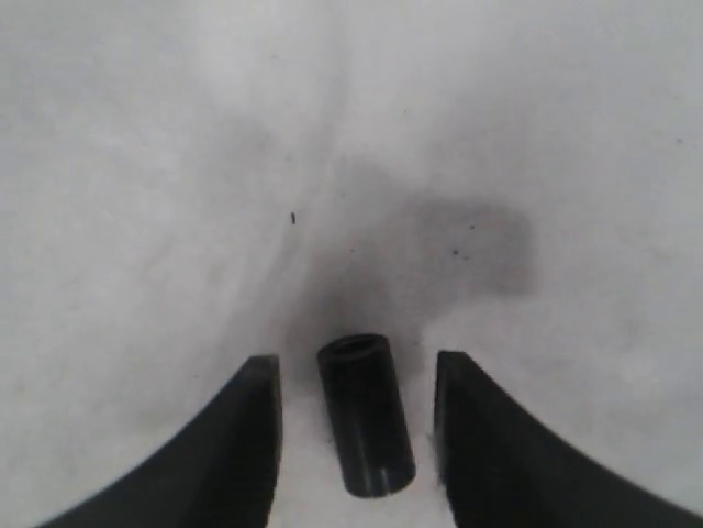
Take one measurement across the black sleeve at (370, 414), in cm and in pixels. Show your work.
Real span ≈ 1.7 cm
Edges: (331, 423), (402, 408)
Span in the image = √((402 − 331)² + (423 − 408)²) = 73 px
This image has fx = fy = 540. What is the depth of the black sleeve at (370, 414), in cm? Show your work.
Distance = focal length × real span / span in the image = 540 × 1.7 / 73 = 12.6 cm
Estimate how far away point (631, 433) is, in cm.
15.3
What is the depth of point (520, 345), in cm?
14.4
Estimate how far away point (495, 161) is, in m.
0.139
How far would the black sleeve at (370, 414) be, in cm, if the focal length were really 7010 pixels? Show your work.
Distance = focal length × real span / span in the image = 7010 × 1.7 / 73 = 163.2 cm
